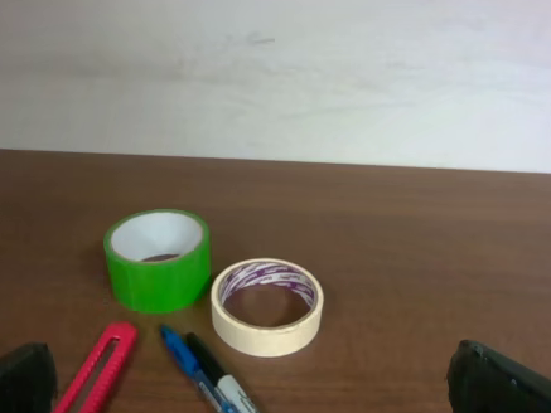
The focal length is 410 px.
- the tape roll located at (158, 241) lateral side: Left.
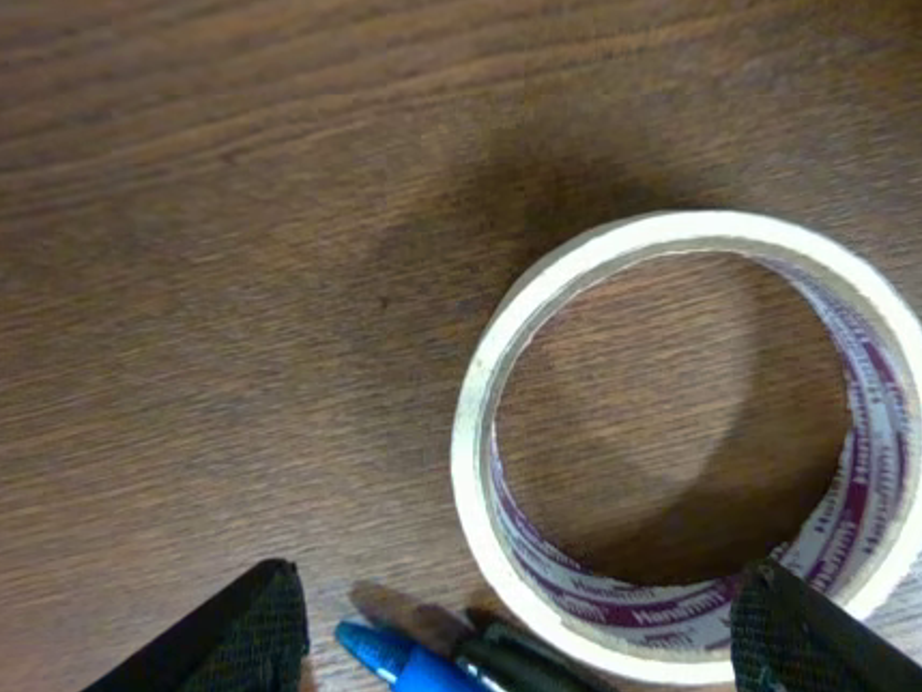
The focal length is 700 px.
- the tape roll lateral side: Right.
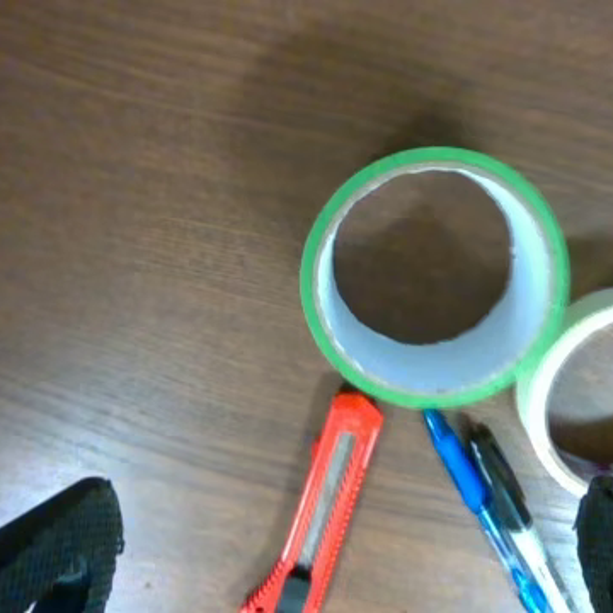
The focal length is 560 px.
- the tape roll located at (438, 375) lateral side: Right.
